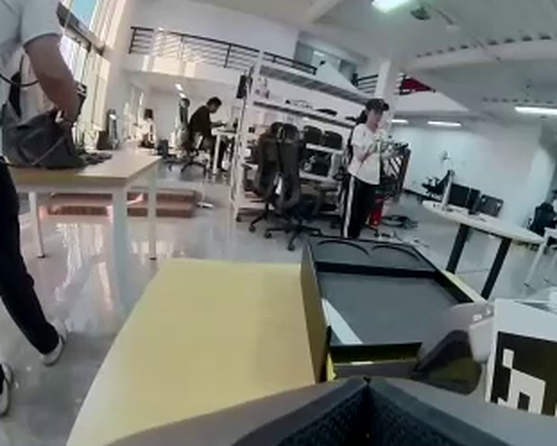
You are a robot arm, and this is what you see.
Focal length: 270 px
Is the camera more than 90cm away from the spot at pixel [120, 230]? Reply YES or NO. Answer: YES
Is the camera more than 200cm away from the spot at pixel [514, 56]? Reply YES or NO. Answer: YES
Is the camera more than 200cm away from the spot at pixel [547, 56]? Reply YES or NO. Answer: YES
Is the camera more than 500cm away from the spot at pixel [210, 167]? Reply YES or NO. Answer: YES
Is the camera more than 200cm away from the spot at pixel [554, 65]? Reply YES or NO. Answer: YES
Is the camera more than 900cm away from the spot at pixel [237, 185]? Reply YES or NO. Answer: NO
